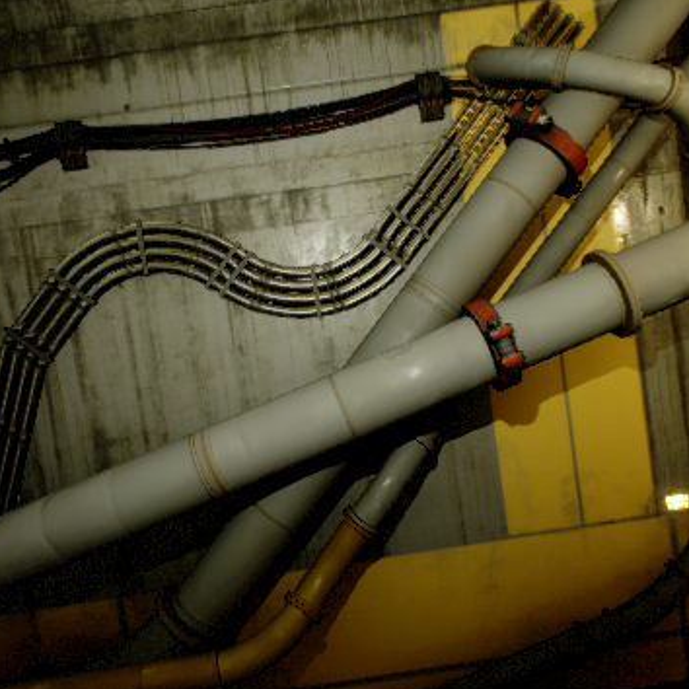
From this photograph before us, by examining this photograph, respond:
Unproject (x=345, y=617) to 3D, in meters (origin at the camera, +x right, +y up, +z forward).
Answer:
(0.01, -2.37, 5.35)

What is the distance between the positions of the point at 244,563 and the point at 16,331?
8.83ft

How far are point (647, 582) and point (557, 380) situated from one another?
1.96m

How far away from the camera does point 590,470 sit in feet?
17.6

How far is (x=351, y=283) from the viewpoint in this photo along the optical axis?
5.24 m

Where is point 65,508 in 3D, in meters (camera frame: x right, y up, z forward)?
(-1.85, -1.09, 4.12)

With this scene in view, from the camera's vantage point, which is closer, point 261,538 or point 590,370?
point 261,538

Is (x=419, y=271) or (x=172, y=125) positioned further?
(x=172, y=125)

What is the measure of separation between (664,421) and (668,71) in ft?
9.20

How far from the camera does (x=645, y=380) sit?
5.35 m

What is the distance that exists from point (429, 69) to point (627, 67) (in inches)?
63.3

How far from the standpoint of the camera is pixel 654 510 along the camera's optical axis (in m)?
5.37

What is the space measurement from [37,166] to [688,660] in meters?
7.03

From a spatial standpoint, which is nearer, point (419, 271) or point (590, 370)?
point (419, 271)

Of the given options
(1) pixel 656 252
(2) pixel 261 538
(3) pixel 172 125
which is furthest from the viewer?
(3) pixel 172 125

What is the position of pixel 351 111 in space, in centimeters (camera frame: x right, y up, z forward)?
(6, 192, 521)

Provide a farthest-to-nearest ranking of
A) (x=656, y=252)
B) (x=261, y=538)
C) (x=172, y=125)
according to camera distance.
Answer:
(x=172, y=125), (x=261, y=538), (x=656, y=252)

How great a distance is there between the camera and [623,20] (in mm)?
4597

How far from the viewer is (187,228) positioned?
520 cm

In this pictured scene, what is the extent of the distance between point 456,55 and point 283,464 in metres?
3.68

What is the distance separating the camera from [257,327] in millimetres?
5299

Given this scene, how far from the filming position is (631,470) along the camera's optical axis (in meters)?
5.36

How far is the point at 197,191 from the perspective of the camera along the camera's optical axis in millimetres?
5277
